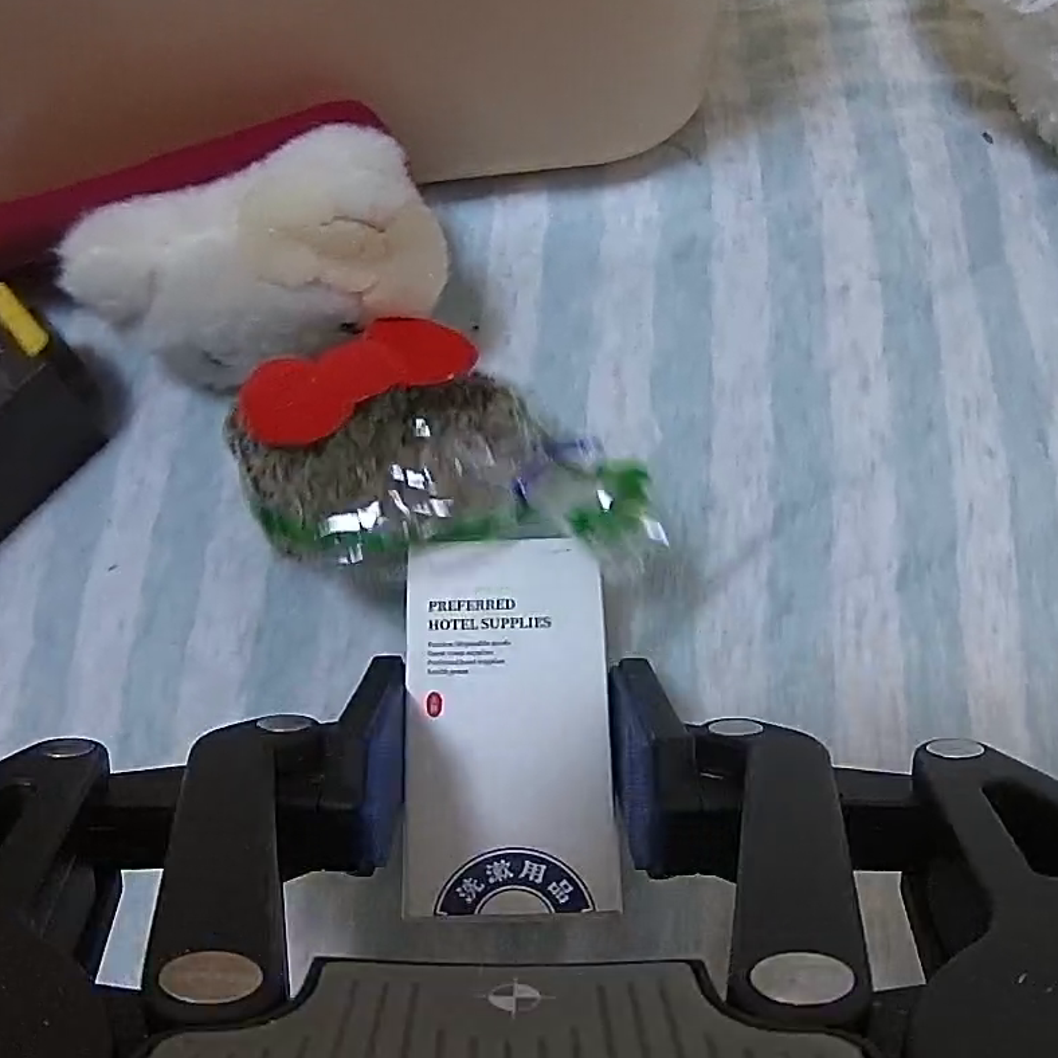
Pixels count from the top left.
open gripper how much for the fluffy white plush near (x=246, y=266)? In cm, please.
3.3 cm.
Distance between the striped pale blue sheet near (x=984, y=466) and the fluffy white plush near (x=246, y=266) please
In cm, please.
14.4 cm.
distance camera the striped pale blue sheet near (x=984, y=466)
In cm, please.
18.4 cm.
